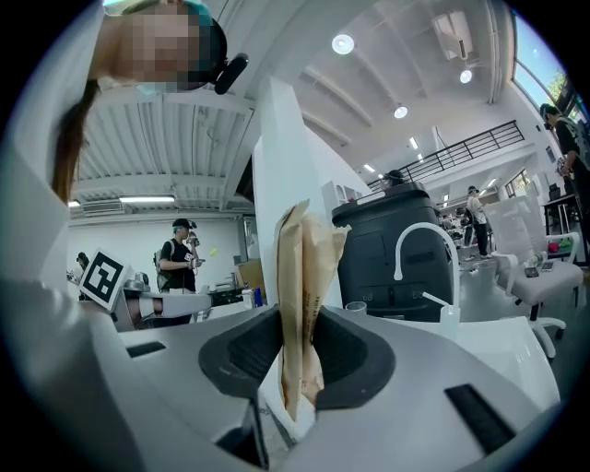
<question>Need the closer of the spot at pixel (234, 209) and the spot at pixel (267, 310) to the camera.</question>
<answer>the spot at pixel (267, 310)</answer>
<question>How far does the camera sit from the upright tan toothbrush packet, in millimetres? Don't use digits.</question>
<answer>eighty-two millimetres</answer>
